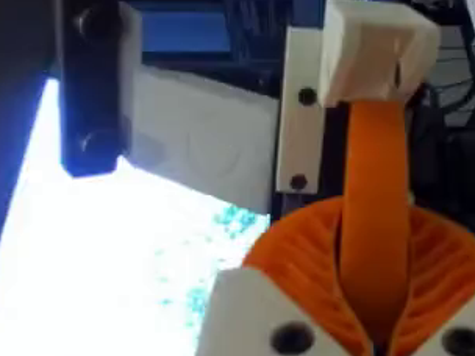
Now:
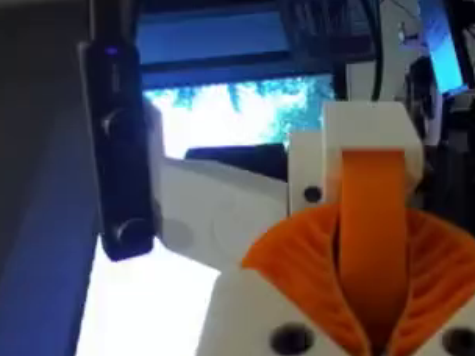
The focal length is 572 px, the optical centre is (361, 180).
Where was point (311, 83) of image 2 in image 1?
hidden
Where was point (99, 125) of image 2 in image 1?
[70, 24]
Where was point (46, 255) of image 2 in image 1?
out of view
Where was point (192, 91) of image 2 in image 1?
hidden
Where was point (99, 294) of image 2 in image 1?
[1, 291]
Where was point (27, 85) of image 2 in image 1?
out of view
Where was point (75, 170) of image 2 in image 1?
out of view
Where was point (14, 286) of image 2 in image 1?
out of view
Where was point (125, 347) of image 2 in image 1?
[26, 349]
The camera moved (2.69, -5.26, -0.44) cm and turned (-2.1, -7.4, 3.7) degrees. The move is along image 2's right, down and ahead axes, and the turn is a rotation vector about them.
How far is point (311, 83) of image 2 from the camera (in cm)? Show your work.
In image 1: hidden, so can't triangulate
Depth ≈ 313.7 cm
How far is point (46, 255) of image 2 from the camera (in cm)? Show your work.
In image 1: out of view, so can't triangulate
Depth ≈ 247.9 cm
